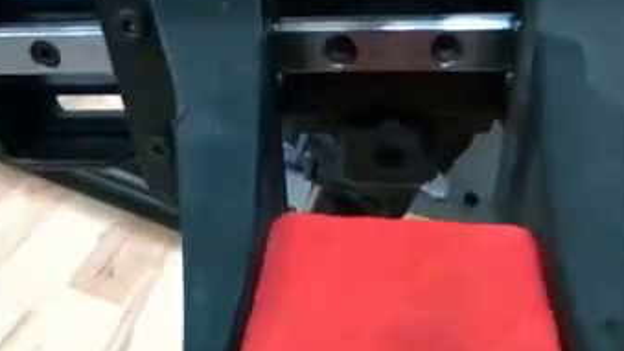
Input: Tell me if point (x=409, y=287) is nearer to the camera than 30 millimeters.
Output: no
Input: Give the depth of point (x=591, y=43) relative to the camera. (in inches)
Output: roughly 3.1 inches
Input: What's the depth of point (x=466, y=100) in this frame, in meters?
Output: roughly 0.125 meters
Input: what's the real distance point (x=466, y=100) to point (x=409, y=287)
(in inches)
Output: roughly 2.7 inches
